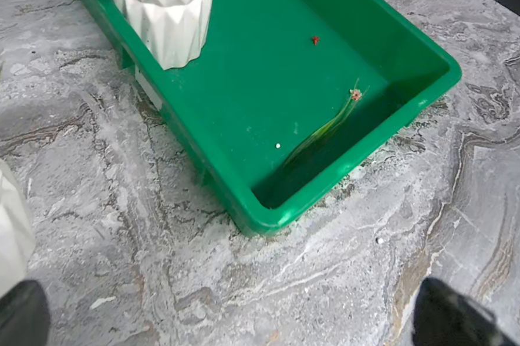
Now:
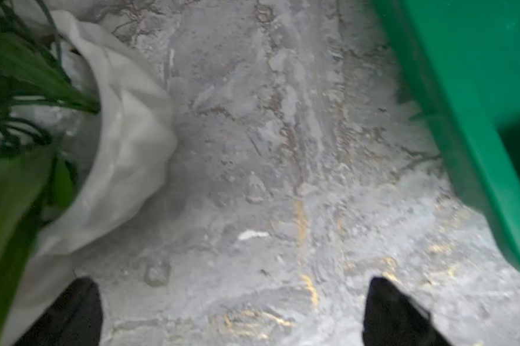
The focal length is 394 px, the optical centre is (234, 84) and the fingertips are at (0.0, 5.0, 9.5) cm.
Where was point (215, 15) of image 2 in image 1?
[64, 150]
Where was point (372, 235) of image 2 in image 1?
[191, 275]
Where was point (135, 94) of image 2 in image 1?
[8, 191]
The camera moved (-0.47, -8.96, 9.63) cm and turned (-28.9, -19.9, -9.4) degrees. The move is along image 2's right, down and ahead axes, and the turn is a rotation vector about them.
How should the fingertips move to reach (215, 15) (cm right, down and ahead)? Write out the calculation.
Match in image 1: (64, 150)
Lens distortion: small, but non-square pixels can throw off triangulation
Depth by eye ~ 21.4 cm
Right of the camera ~ -1.0 cm
Down from the camera ~ -3.5 cm
Offset = (right, down, depth) - fingertips = (-1.0, -3.5, 21.4) - (0.0, 5.0, 9.5) = (-1.0, -8.5, 11.9) cm
Between the fingers? no
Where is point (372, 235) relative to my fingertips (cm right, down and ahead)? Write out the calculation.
Match in image 1: (191, 275)
Lens distortion: small
Corrected for the turn = (191, 275) rotated by (28.9, 19.9, 9.4) degrees = (317, 66)
Shift in y = 66 - 235 = -169 px
Pixels from centre = 66 - 84 = -18 px
Depth = (focal length * move down - pixels from centre * move ahead) / shift = (394 * (-8.96) - (-18) * 9.63) / (-169) = (-3530.24 - (-173.34)) / (-169) = -3356.9 / (-169) = 19.9 cm
Right of the camera ~ 7.0 cm
Down from the camera ~ 7.1 cm
Offset = (right, down, depth) - fingertips = (7.0, 7.1, 19.9) - (0.0, 5.0, 9.5) = (7.0, 2.1, 10.4) cm
Between the fingers? no
